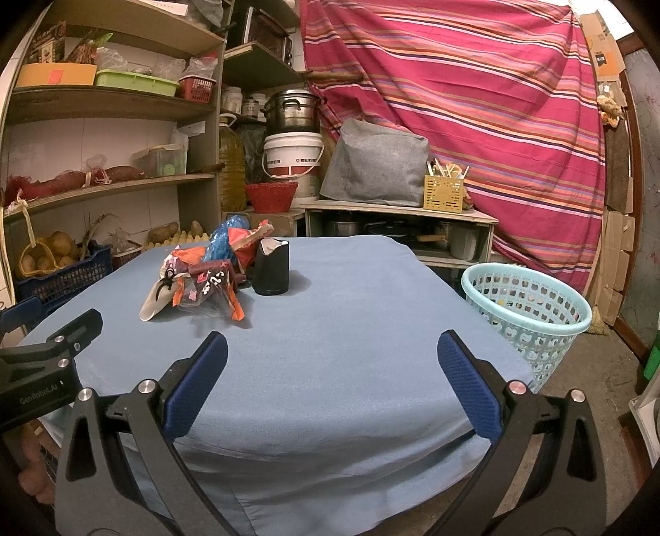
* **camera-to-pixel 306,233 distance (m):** 1.045
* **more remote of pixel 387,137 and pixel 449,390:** pixel 387,137
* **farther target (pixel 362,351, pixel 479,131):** pixel 479,131
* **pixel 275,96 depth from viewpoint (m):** 1.040
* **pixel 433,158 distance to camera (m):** 1.112
